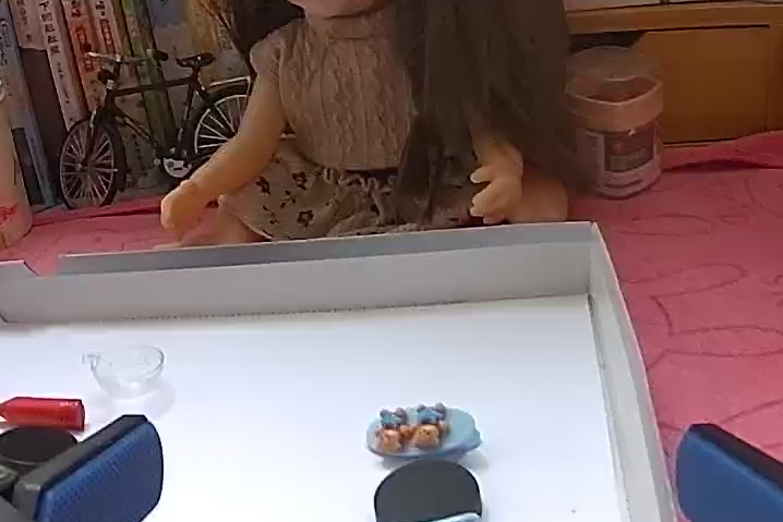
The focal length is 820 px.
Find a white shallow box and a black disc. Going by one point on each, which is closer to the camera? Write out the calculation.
White shallow box: pixel (287, 343), depth: about 34.1 cm
Black disc: pixel (426, 490), depth: about 24.6 cm
Comparison: 24.6 < 34.1
Answer: black disc
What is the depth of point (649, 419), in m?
0.225
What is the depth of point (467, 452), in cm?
26.9
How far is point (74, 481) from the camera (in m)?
0.097
